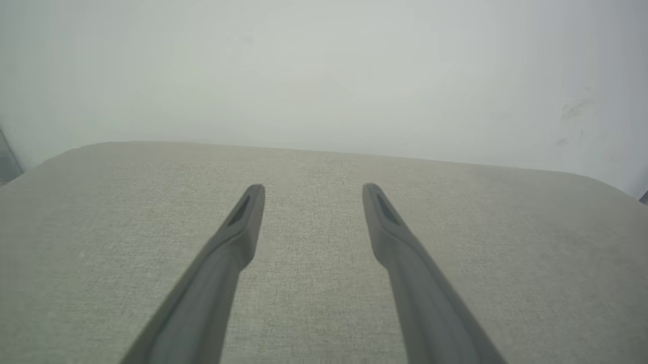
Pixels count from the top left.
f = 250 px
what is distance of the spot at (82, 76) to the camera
20.4 inches.
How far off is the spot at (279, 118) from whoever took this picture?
23.2 inches.
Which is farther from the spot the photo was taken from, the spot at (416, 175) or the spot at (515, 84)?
The spot at (515, 84).
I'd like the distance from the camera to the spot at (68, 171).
12.9 inches.
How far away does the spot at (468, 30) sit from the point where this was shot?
20.2 inches.
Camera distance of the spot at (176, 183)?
12.5 inches.
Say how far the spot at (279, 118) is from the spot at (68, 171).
15.1 inches.
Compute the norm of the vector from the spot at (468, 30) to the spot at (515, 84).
7.6 inches.
